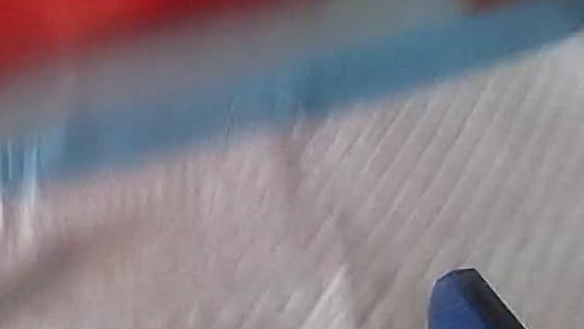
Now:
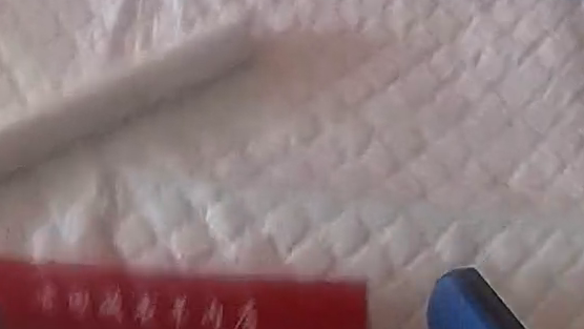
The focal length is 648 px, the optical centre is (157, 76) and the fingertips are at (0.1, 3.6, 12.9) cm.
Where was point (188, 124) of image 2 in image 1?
[39, 295]
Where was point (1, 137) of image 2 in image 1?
out of view
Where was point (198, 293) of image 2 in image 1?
out of view
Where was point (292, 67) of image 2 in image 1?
[96, 246]
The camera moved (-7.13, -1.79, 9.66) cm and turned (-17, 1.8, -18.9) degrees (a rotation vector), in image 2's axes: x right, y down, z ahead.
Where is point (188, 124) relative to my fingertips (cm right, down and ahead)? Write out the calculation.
Match in image 1: (39, 295)
Lens distortion: too large to triangulate
Depth ≈ 14.4 cm
Right of the camera = (x - centre x) * depth / focal length = (188 - 157) * 14.4 / 648 = 0.7 cm
Down from the camera = (y - centre y) * depth / focal length = (124 - 76) * 14.4 / 648 = 1.1 cm
Offset = (right, down, depth) - fingertips = (0.7, 1.1, 14.4) - (0.1, 3.6, 12.9) = (0.6, -2.5, 1.5) cm
Between the fingers? no
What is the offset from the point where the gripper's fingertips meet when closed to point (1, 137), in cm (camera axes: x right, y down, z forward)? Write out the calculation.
Match in image 1: out of view, so can't triangulate
Depth ≈ 13.6 cm
Right of the camera = (x - centre x) * depth / focal length = (1 - 157) * 13.6 / 648 = -3.3 cm
Down from the camera = (y - centre y) * depth / focal length = (137 - 76) * 13.6 / 648 = 1.3 cm
Offset = (right, down, depth) - fingertips = (-3.3, 1.3, 13.6) - (0.1, 3.6, 12.9) = (-3.4, -2.3, 0.7) cm
Between the fingers? no
